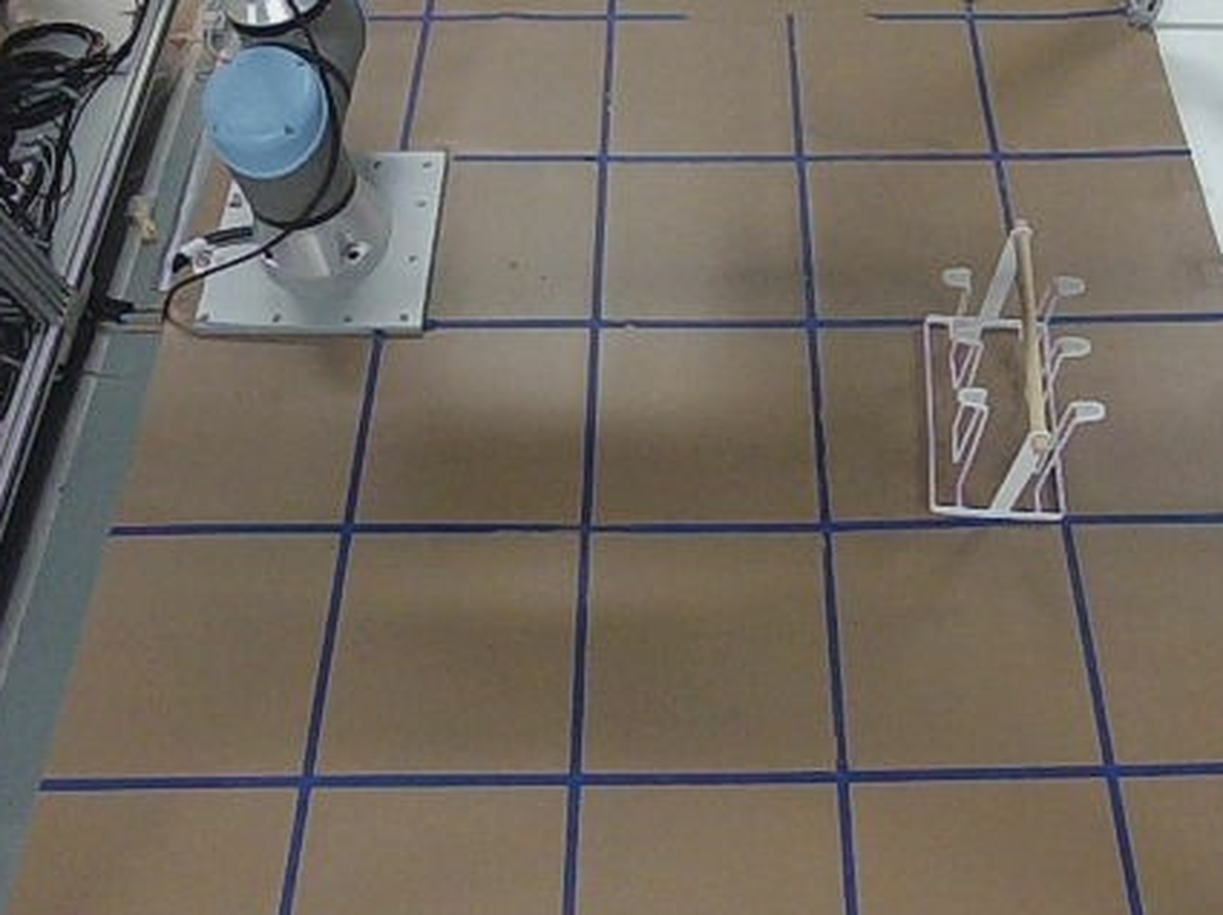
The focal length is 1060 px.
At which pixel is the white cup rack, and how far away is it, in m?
(999, 427), 1.110 m
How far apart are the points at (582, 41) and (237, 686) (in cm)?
87.9
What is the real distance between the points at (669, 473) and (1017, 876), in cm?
48.1
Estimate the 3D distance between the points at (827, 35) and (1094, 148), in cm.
37.1
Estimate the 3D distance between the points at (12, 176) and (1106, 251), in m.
1.996
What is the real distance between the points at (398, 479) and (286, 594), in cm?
15.2
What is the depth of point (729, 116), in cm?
133.3
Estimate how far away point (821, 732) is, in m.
0.964
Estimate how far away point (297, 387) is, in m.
1.146
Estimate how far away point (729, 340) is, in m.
1.171
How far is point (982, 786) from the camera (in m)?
0.936
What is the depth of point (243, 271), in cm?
119.4
